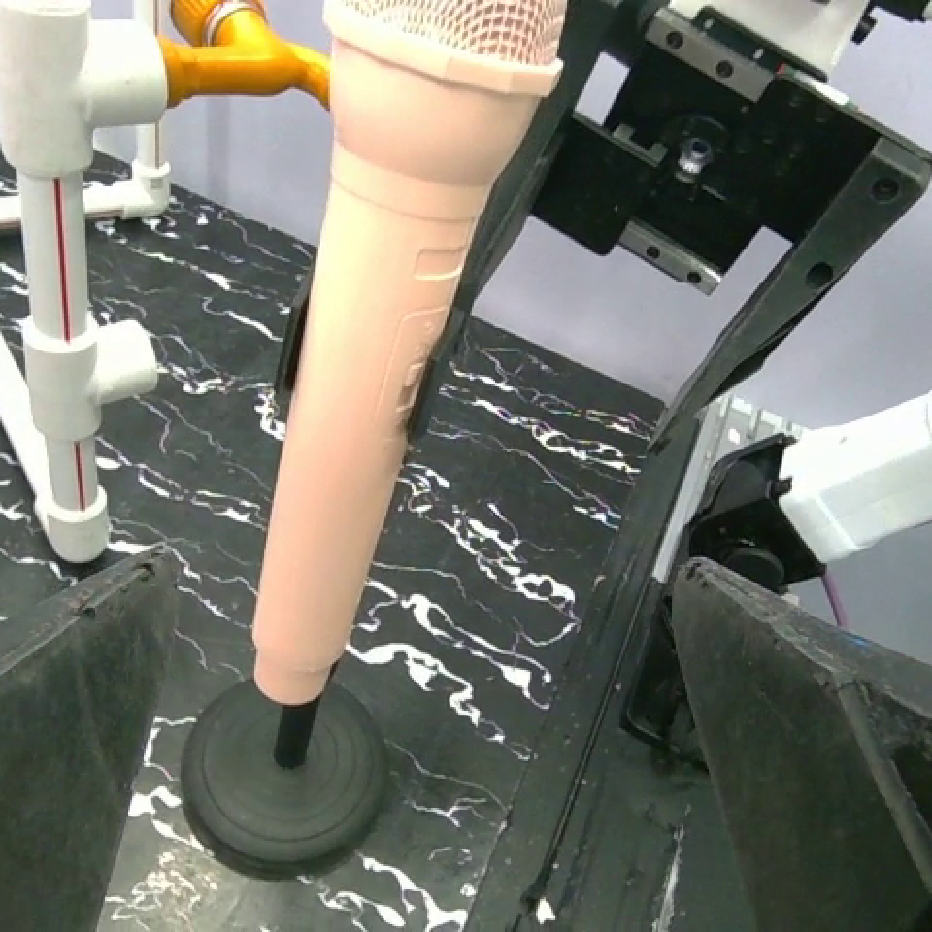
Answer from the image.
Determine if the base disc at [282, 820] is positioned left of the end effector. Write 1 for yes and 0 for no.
1

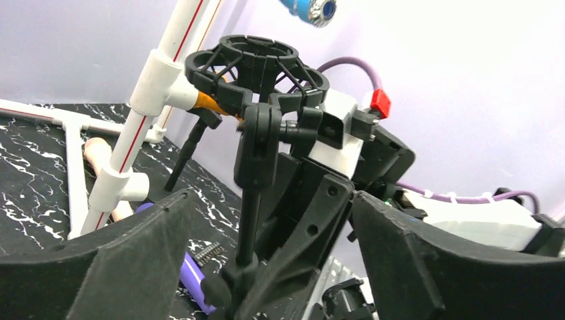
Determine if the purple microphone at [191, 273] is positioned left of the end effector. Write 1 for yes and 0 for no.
1

